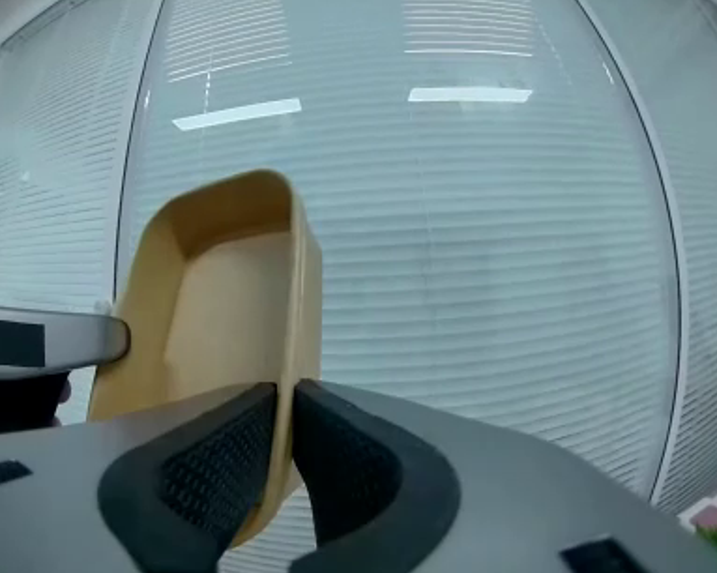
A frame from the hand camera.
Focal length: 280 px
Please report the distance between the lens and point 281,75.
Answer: Approximately 0.422 metres
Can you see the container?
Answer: Yes
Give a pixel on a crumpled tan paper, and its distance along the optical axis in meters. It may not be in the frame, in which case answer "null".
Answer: null
